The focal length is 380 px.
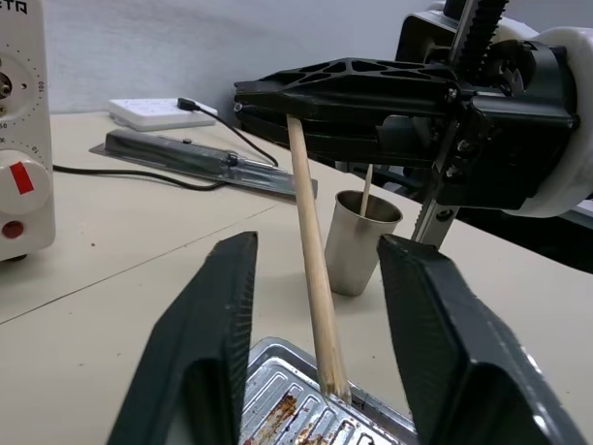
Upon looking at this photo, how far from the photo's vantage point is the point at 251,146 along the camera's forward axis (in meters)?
0.739

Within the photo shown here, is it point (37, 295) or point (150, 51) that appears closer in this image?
point (37, 295)

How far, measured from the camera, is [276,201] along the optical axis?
506 millimetres

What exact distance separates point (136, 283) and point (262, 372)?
12.4 cm

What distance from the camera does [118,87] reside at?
679 millimetres

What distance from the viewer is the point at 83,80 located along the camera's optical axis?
0.627 m

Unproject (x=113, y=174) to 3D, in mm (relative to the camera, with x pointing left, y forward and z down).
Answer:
(218, 450, -57)

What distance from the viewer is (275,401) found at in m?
0.235

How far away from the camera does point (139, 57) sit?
2.236 ft

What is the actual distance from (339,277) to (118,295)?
18.8 centimetres

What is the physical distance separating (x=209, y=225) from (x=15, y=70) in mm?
224

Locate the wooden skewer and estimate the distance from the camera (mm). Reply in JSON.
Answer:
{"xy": [313, 270], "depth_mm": 95}

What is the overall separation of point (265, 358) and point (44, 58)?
231 mm

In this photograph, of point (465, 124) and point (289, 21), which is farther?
point (289, 21)

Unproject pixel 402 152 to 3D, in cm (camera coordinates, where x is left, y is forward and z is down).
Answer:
(-4.0, 14.7, -2.7)

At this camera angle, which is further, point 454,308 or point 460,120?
point 460,120

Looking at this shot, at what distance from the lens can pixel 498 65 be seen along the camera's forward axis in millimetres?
140

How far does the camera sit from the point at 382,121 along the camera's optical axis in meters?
0.135

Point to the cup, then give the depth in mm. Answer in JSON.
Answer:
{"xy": [360, 242], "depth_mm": 343}
